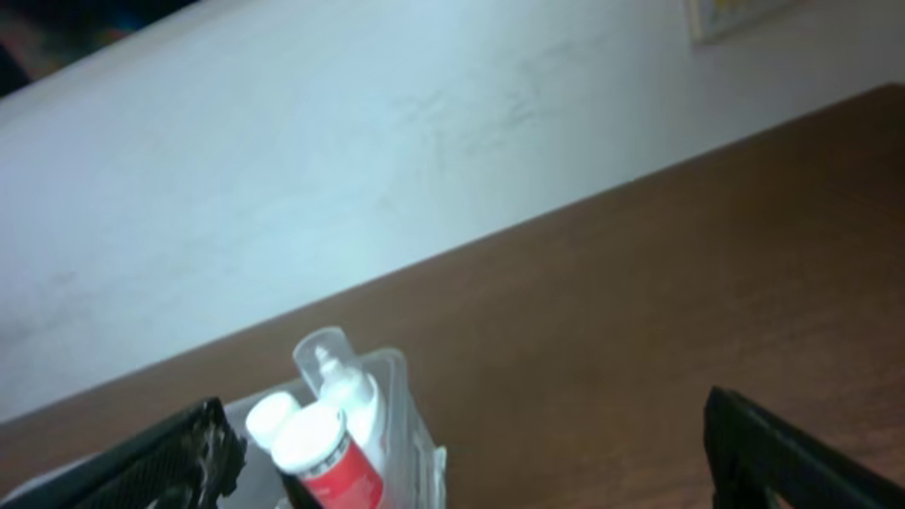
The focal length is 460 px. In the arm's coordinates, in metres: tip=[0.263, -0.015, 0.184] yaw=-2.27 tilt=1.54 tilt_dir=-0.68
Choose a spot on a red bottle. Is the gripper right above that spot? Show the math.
Red bottle: at (324, 460)
Going straight down, the gripper lands: below the picture
Gap right in the picture ≈ -0.082 m
Gap up in the picture ≈ 0.063 m
Picture right, in the arm's axes = (cos(yaw), sin(yaw)) = (cos(-2.27), sin(-2.27)) = (-0.644, -0.765)
Picture up, in the arm's axes = (-sin(yaw), cos(yaw)) = (0.765, -0.644)
Move = gap right × picture right + gap up × picture up = -0.082 × (-0.644, -0.765) + 0.063 × (0.765, -0.644) = (0.101, 0.022) m
Goal = tip + move = (0.263, -0.015) + (0.101, 0.022) = (0.364, 0.007) m
Distance to move = √(0.101² + 0.022²) = 0.103 m
Lined up (within 0.02 m)? 0.103 ≥ 0.02, so no
